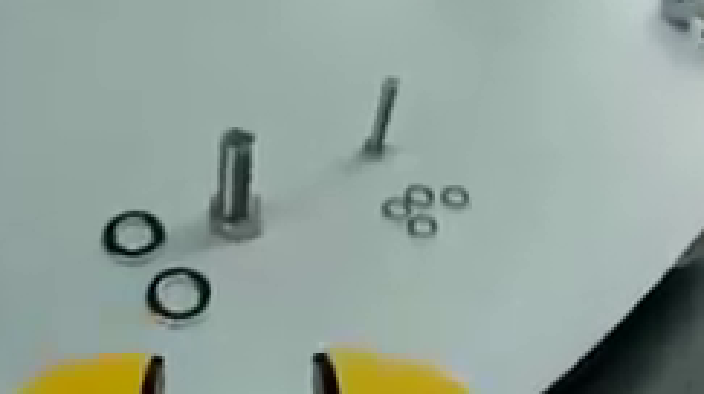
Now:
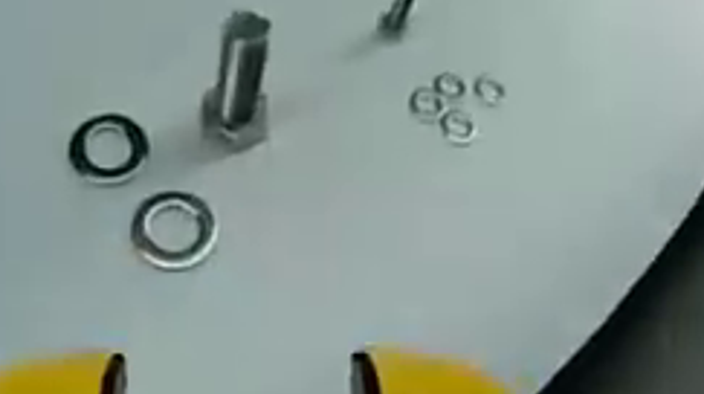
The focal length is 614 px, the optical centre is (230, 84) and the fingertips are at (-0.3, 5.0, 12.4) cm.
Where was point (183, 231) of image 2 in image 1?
[187, 298]
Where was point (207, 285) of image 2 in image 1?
[204, 339]
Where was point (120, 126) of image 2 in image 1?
[143, 220]
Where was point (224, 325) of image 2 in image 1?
[214, 369]
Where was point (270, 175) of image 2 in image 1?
[263, 260]
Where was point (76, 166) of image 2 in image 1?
[107, 248]
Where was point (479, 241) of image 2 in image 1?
[437, 316]
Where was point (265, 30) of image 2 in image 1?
[250, 141]
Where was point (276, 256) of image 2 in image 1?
[264, 319]
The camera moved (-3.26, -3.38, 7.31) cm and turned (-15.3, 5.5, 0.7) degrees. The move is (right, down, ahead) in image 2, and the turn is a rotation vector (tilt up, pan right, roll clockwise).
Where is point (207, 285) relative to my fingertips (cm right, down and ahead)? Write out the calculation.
Match in image 1: (204, 339)
Lens distortion: too large to triangulate
Estimated depth ≈ 24.3 cm
Right of the camera ≈ -0.9 cm
Down from the camera ≈ 8.3 cm
Offset = (right, down, depth) − fingertips = (-0.9, 8.3, 24.3) − (-0.3, 5.0, 12.4) = (-0.6, 3.3, 11.9) cm
Would the fingertips close on that exact spot? no
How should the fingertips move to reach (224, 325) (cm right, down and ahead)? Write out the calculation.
Match in image 1: (214, 369)
Lens distortion: too large to triangulate
Estimated depth ≈ 23.3 cm
Right of the camera ≈ -0.2 cm
Down from the camera ≈ 9.7 cm
Offset = (right, down, depth) − fingertips = (-0.2, 9.7, 23.3) − (-0.3, 5.0, 12.4) = (0.1, 4.7, 10.9) cm
Would the fingertips close on that exact spot? no
